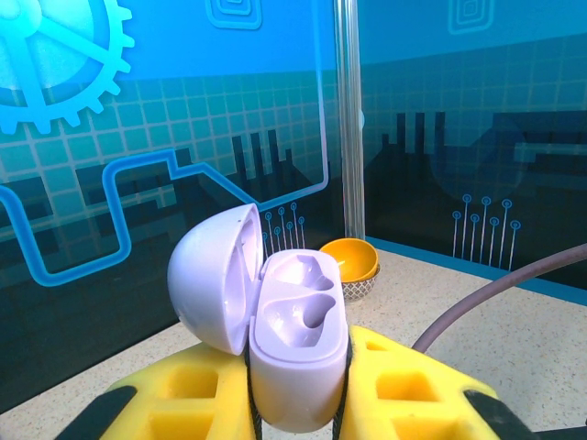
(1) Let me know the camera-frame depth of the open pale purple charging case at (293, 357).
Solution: 6.4 cm
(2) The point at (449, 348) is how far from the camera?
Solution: 49.9 cm
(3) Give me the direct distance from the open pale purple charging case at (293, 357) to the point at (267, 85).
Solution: 68.6 cm
